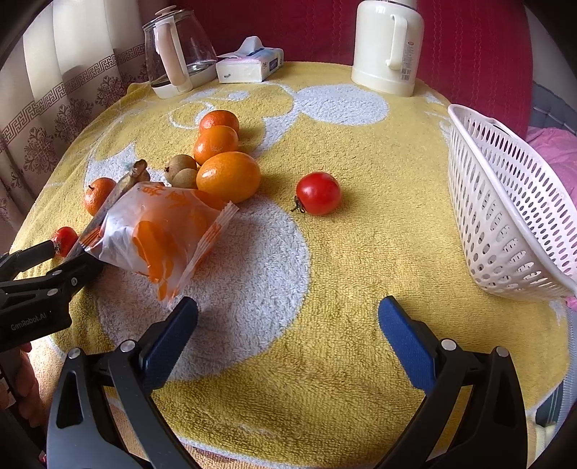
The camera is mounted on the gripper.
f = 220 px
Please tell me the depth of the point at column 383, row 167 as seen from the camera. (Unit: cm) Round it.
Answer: 17 centimetres
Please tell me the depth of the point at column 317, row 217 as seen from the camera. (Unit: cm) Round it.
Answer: 15 centimetres
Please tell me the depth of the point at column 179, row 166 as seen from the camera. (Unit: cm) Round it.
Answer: 16 centimetres
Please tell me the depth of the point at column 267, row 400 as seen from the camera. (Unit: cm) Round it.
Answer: 8 centimetres
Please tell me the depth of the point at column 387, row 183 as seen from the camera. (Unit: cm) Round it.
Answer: 16 centimetres
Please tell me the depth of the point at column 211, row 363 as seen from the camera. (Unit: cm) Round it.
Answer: 9 centimetres
